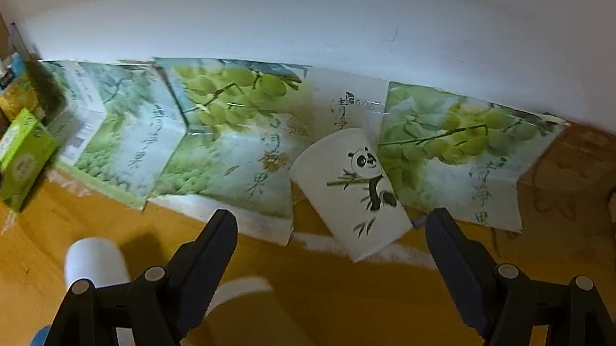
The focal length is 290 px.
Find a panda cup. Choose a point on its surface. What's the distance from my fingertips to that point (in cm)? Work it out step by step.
Where the fingertips would meet: at (333, 215), depth ≈ 12.9 cm
Panda cup: at (352, 186), depth ≈ 19.7 cm
Ahead = object depth − fingertip depth = 19.7 − 12.9 = 6.8 cm
Right of the fingertips ≈ 1.3 cm
Down from the fingertips ≈ -0.1 cm
Straight-line distance = √(ahead² + right² + down²) = √(6.8² + 1.3² + (-0.1)²) = 6.9 cm
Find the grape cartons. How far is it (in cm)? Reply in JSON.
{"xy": [229, 132], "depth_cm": 29.6}
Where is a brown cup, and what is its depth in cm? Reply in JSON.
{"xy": [258, 334], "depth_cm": 13.4}
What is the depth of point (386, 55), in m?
0.187
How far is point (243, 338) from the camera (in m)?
0.133
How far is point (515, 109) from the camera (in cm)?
18.8
